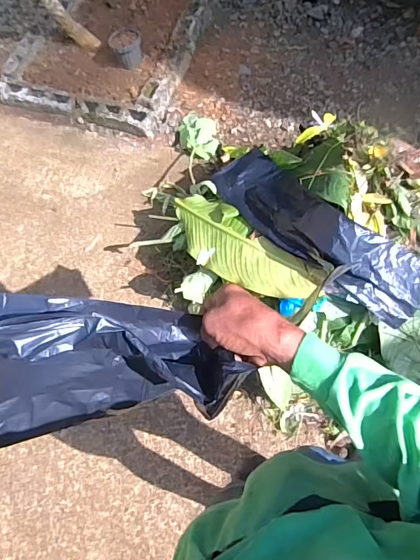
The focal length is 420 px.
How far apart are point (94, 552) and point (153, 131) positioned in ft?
5.204

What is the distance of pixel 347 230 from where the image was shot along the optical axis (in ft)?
3.438

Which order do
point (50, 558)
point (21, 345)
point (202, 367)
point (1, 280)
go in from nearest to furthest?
point (21, 345) < point (202, 367) < point (50, 558) < point (1, 280)

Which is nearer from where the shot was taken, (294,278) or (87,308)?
(87,308)

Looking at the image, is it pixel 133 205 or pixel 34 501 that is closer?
pixel 34 501

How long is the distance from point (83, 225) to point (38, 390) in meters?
1.380

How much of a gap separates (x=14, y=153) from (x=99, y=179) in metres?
0.469

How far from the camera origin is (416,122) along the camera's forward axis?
1.762 meters

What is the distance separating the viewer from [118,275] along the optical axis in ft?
5.411

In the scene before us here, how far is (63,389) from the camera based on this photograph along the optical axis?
0.486 metres

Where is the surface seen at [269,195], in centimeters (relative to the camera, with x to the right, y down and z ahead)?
(18.3, -25.4, 128.0)

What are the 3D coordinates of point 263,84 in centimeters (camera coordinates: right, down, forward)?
(24.9, -90.1, 197.2)

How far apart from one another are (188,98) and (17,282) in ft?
3.590

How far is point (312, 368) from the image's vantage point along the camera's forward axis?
1.250 ft

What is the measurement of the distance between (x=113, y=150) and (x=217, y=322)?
1.653 meters

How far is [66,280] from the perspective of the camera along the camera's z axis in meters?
1.696

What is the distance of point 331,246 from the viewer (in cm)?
105.9

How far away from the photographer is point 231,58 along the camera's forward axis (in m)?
2.062

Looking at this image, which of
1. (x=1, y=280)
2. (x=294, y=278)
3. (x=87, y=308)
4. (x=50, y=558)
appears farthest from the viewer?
(x=1, y=280)

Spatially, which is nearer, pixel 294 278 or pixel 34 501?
pixel 294 278

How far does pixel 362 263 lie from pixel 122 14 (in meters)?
1.897

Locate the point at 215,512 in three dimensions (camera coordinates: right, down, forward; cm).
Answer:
(0.7, 27.5, 49.0)

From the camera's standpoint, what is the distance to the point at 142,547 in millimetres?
1272
